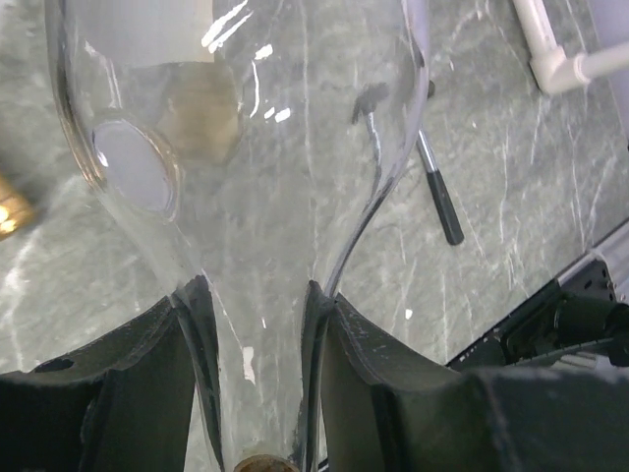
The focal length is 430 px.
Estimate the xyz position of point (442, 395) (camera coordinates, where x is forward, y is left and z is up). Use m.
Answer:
(0.036, -0.011, -0.013)

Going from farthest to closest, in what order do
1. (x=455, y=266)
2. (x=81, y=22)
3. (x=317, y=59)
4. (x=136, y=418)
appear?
(x=455, y=266) → (x=317, y=59) → (x=81, y=22) → (x=136, y=418)

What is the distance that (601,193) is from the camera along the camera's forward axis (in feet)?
1.915

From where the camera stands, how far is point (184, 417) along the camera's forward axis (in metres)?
0.099

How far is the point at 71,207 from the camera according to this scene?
0.290 metres

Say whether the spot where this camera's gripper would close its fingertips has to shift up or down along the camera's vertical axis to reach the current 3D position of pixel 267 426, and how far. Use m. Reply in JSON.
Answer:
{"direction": "down", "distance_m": 0.018}

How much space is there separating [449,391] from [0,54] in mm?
352

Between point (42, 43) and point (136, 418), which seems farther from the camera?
point (42, 43)

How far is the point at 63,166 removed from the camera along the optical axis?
0.287m

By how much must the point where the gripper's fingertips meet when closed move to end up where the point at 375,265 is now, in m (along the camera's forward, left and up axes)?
(0.266, -0.077, -0.011)

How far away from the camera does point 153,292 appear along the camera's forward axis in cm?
31.6

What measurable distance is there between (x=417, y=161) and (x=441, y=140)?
4.1cm

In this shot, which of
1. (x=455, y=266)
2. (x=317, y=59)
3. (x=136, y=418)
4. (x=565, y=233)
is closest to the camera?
(x=136, y=418)

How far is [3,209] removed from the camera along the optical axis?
229 mm

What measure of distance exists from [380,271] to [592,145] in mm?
367

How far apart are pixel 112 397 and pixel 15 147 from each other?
0.962ft

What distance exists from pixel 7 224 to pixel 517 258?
1.628 ft

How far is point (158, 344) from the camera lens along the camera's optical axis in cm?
8.5

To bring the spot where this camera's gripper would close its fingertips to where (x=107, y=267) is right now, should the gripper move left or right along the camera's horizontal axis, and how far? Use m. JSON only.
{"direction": "left", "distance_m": 0.134}

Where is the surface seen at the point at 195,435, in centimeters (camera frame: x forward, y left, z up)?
(33.0, 9.6, -15.9)

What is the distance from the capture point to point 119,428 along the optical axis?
59 millimetres

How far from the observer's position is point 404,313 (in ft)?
1.409

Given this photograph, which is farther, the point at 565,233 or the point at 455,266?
the point at 565,233

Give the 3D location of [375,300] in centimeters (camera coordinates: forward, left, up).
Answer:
(41.3, -5.8, -6.2)

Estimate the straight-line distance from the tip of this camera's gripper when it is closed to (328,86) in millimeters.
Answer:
94

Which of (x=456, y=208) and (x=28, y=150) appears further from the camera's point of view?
(x=456, y=208)

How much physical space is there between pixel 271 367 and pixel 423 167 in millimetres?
388
